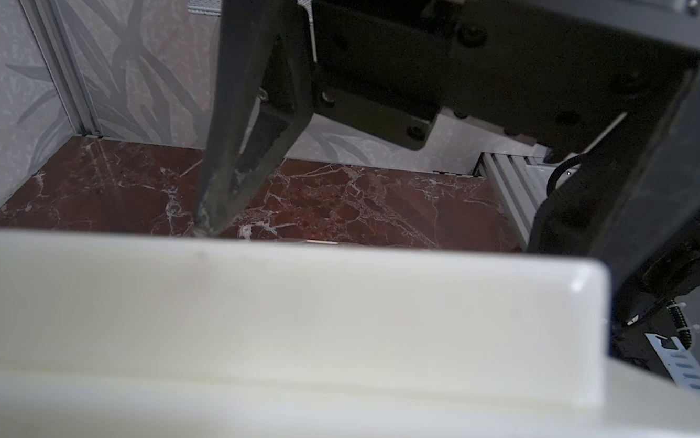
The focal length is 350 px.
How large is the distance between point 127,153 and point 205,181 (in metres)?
0.548

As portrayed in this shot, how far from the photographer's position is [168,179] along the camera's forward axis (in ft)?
1.676

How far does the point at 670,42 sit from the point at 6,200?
2.123 feet

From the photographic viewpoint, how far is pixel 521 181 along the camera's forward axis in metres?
0.633

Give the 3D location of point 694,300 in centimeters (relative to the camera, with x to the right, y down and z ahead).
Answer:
(42.3, 9.8, 48.5)

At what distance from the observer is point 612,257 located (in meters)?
0.087

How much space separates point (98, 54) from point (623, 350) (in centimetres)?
82.1

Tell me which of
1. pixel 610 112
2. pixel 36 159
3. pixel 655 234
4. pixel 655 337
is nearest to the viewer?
pixel 655 234

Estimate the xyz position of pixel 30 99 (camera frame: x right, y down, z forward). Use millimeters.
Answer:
(-499, -175, 511)

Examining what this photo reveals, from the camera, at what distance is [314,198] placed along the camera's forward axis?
1.736ft

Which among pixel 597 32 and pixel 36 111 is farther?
pixel 36 111

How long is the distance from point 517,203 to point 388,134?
492 millimetres

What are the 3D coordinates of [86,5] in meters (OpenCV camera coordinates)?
(-0.405, -0.306, 0.524)

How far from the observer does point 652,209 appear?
0.285 feet

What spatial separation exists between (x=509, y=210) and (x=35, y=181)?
0.701 m

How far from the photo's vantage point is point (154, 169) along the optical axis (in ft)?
1.713

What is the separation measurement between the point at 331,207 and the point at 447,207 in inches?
6.99

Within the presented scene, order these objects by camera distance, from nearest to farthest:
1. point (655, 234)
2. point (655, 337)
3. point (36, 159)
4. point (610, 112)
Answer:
point (655, 234)
point (610, 112)
point (655, 337)
point (36, 159)

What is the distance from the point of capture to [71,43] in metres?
0.551

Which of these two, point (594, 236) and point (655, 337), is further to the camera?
point (655, 337)

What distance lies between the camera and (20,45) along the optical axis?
1.617 ft

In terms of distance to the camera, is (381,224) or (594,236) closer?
(594,236)

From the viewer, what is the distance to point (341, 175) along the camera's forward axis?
1.905 feet
